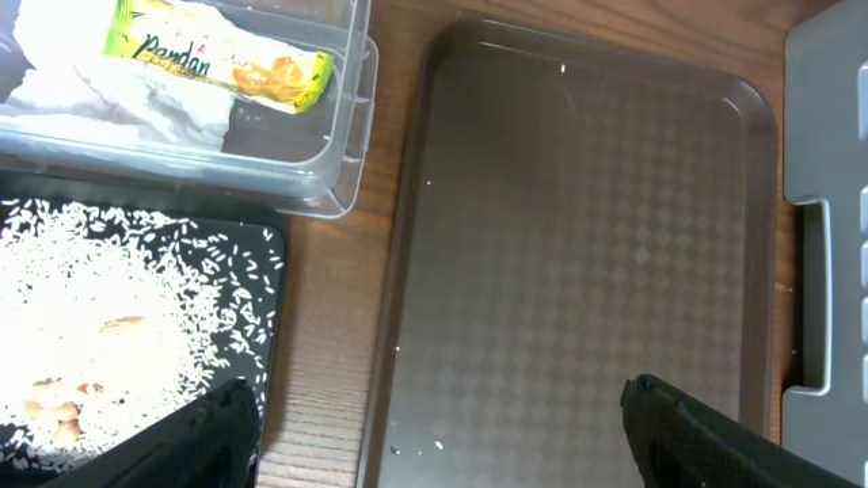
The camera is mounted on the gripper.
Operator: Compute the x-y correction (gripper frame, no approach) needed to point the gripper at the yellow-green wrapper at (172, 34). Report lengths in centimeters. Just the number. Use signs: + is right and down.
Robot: -17.4, -7.0
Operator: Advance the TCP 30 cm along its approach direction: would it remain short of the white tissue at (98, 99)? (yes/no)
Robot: No.
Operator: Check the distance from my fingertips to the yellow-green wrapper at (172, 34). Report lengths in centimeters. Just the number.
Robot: 31.0
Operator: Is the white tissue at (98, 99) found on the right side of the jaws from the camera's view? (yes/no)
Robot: No.
